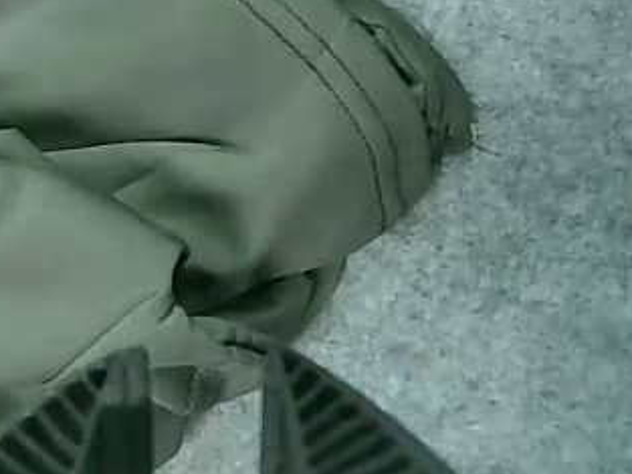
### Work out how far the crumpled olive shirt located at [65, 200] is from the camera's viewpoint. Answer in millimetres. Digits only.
202

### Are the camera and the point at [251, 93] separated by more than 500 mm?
No

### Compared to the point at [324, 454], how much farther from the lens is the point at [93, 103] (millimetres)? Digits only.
113

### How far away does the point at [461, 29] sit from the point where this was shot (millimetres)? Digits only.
250

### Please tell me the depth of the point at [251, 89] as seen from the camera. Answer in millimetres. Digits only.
227

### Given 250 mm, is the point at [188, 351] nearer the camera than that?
Yes

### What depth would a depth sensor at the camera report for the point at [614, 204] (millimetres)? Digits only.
258

